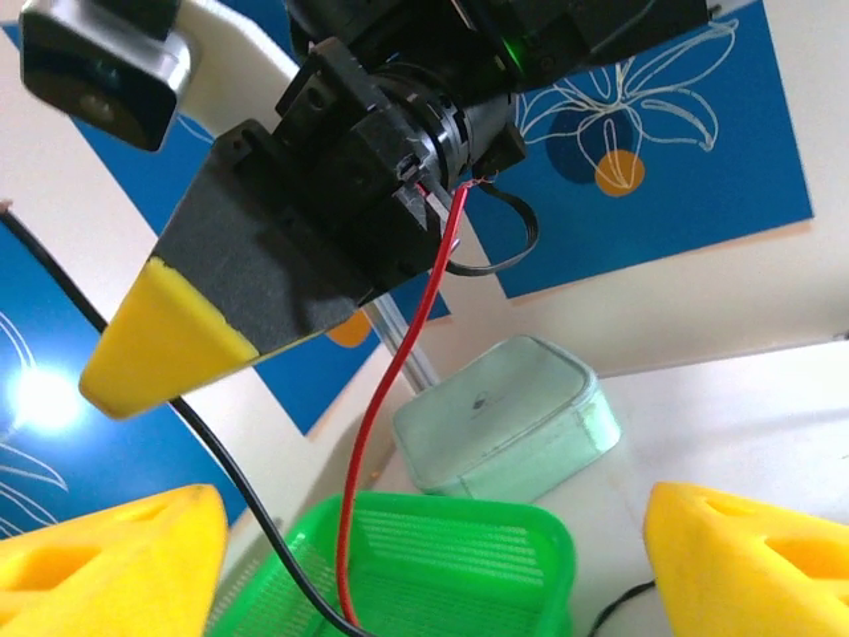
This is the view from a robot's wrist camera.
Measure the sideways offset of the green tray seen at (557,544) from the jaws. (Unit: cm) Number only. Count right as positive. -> +11
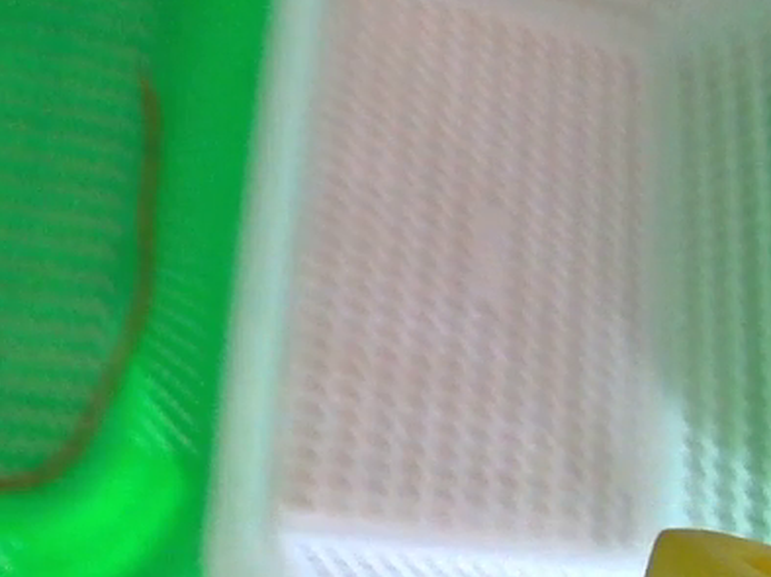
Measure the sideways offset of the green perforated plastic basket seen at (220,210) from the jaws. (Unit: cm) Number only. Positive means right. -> -2
